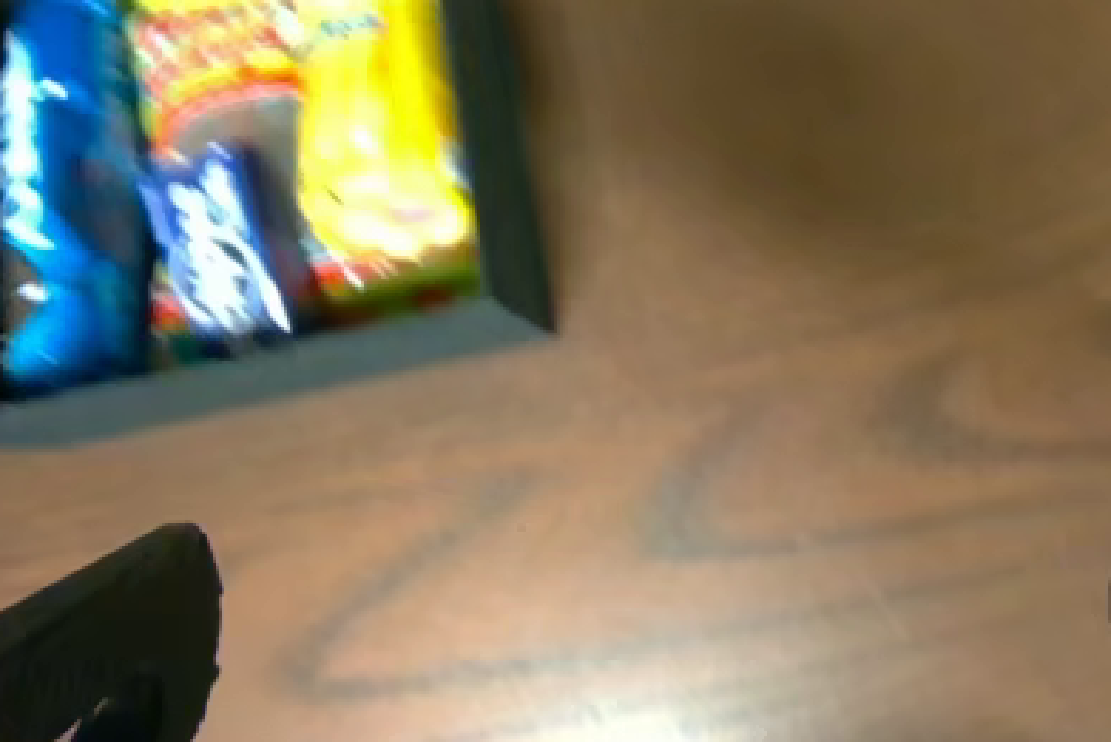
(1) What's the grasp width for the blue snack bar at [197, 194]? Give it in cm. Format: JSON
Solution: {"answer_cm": 3.5}
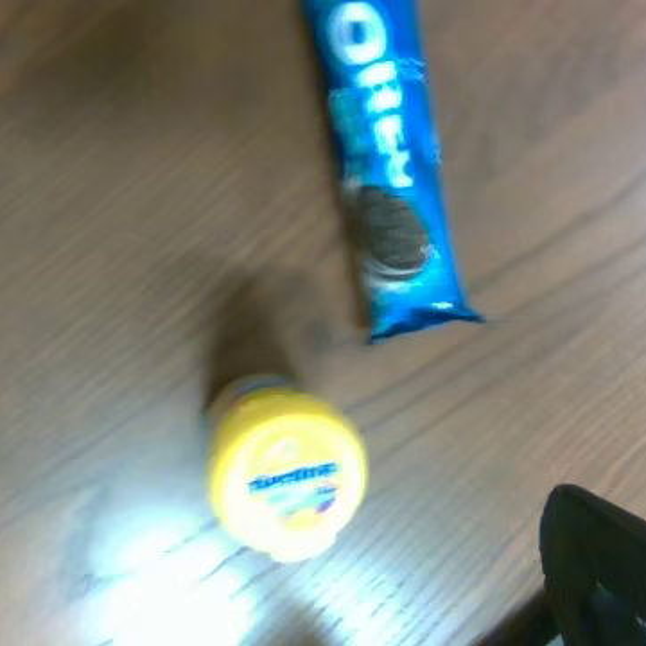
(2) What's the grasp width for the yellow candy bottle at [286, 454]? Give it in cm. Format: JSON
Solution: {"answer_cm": 5.9}
